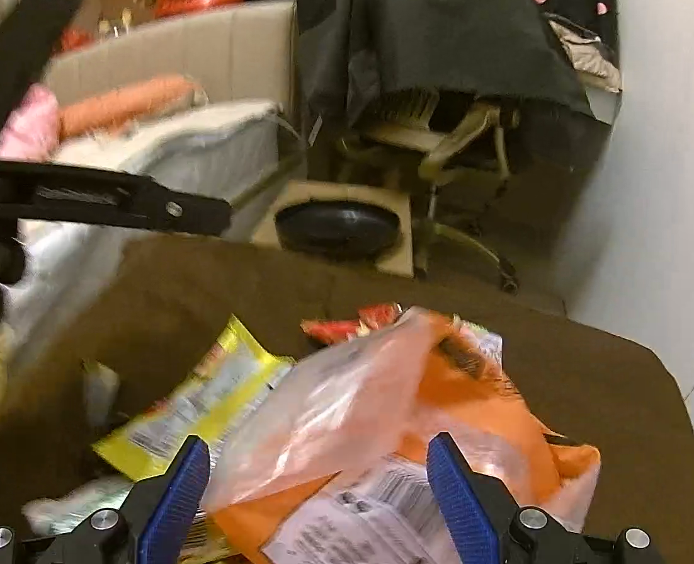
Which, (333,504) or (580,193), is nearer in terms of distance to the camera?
(333,504)

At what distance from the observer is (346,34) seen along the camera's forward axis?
0.754 m

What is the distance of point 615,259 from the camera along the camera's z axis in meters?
0.838

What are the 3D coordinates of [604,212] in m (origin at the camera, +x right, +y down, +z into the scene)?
(0.739, -0.230, 0.940)

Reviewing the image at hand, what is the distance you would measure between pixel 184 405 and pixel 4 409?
0.486 feet

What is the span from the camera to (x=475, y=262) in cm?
131.3

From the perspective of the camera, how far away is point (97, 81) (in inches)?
44.81

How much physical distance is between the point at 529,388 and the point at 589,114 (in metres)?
0.743

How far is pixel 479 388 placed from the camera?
0.489ft

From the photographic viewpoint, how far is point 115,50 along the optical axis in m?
1.070

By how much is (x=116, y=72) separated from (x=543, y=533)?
1.605 m

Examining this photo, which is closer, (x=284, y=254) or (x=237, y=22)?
(x=284, y=254)

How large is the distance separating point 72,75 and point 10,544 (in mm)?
1783

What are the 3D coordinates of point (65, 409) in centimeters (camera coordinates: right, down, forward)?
(-17.3, 7.2, 18.5)

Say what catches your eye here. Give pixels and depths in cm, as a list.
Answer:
- yellow wrapper (205, 405): 17.6 cm

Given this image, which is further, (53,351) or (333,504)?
(53,351)

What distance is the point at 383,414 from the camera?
4.72 inches

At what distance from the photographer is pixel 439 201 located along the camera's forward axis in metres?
1.269
